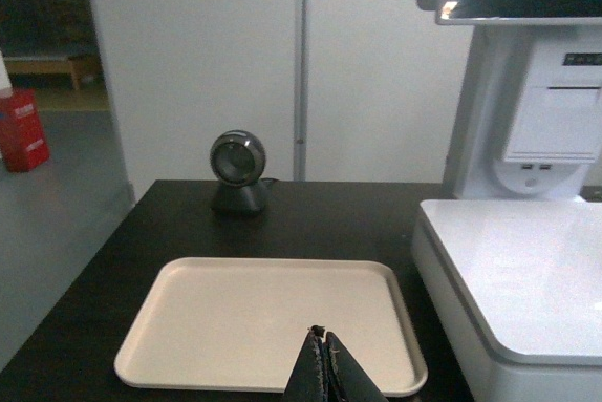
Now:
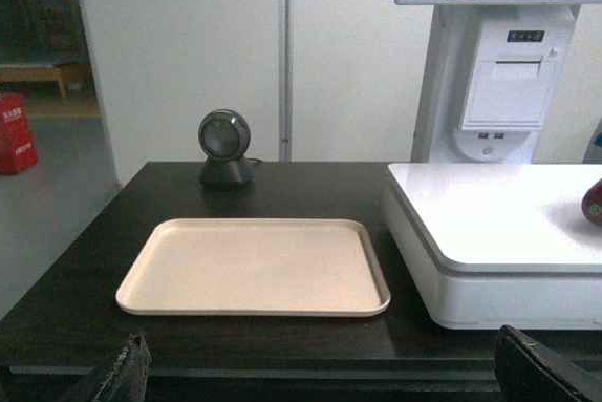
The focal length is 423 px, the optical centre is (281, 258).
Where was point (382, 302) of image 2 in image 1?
[417, 379]
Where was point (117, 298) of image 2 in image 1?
[116, 366]
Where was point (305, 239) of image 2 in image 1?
[327, 286]
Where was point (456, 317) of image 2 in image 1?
out of view
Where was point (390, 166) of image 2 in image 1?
[423, 203]
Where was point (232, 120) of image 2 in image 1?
[246, 142]
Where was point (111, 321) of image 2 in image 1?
[109, 395]
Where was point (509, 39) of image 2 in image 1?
[565, 62]
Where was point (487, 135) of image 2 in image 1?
[531, 166]
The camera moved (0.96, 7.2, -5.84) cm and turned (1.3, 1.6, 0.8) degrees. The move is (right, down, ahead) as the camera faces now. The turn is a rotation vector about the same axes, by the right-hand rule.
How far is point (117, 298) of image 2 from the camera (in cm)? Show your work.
Match in image 1: (116, 366)
Lens distortion: small
With the camera's turn undone = (116, 366) rotated by (-1.3, -1.6, -0.8) degrees = (103, 380)
Disparity in y = 380 - 298 = 82 px
Pixels from centre = 380 - 258 = 122 px
Depth = (focal length * move down - pixels from centre * move ahead) / disparity = (423 * 7.2 - 122 * (-5.84)) / 82 = (3045.6 - (-712.48)) / 82 = 3758.08 / 82 = 45.8 cm
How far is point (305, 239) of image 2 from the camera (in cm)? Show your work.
Match in image 1: (327, 286)
Lens distortion: small
With the camera's turn undone = (327, 286) rotated by (-1.3, -1.6, -0.8) degrees = (316, 295)
Disparity in y = 295 - 239 = 56 px
Pixels from centre = 295 - 258 = 37 px
Depth = (focal length * move down - pixels from centre * move ahead) / disparity = (423 * 7.2 - 37 * (-5.84)) / 56 = (3045.6 - (-216.08)) / 56 = 3261.68 / 56 = 58.2 cm
